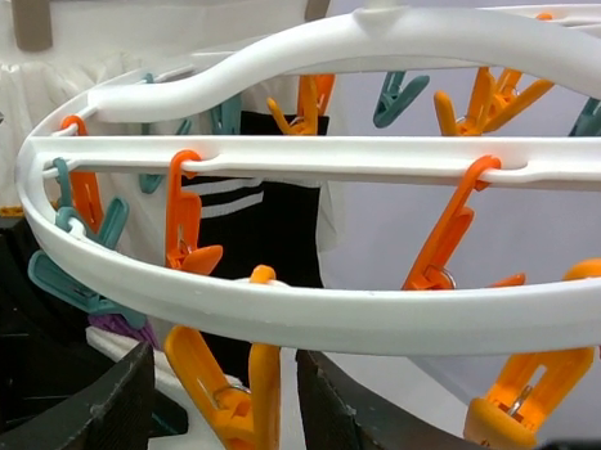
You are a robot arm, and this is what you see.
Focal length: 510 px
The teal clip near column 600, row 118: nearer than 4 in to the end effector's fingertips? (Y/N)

N

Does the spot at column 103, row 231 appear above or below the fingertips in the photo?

above

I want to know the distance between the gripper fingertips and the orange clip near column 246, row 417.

1.9 cm

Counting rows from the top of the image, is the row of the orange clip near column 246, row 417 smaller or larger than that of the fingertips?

larger

